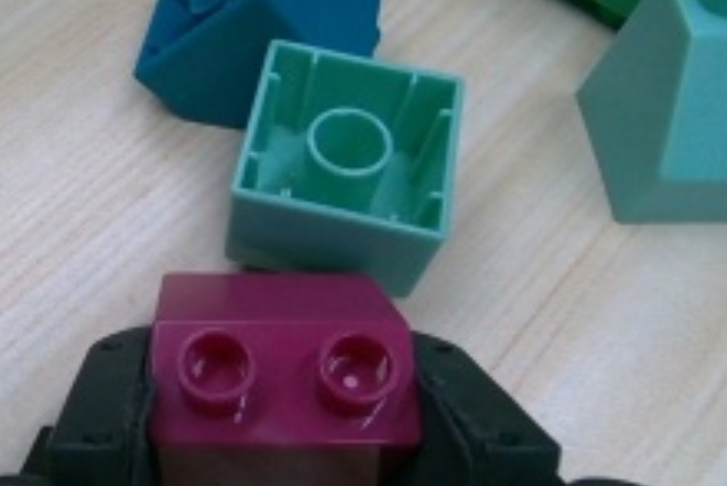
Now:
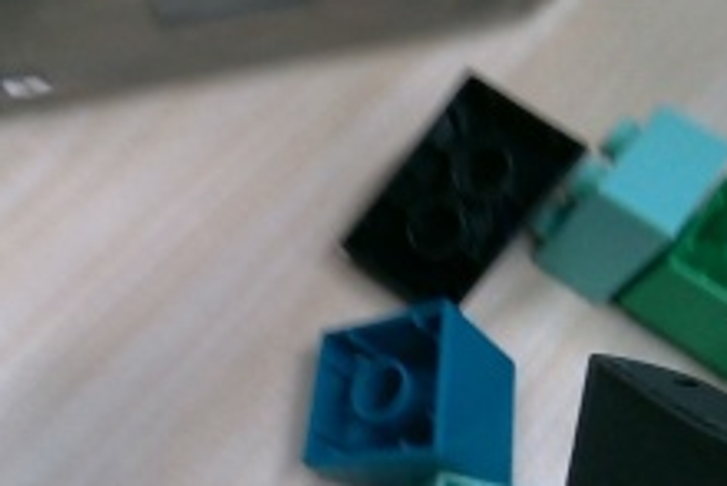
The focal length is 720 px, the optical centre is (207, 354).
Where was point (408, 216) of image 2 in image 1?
out of view
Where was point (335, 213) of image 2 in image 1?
out of view
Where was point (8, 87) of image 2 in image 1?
out of view
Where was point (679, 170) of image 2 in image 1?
out of view
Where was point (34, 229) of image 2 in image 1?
out of view
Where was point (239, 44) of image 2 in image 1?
out of view
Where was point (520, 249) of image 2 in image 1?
out of view
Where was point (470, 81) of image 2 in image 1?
out of view
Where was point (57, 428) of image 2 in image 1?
out of view
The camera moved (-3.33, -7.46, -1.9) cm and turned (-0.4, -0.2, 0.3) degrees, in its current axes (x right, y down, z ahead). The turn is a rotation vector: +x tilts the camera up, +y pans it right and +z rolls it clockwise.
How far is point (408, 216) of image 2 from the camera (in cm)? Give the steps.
In image 1: out of view, so can't triangulate
Estimated depth ≈ 16.8 cm
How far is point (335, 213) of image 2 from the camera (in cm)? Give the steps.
In image 1: out of view, so can't triangulate
Estimated depth ≈ 18.6 cm
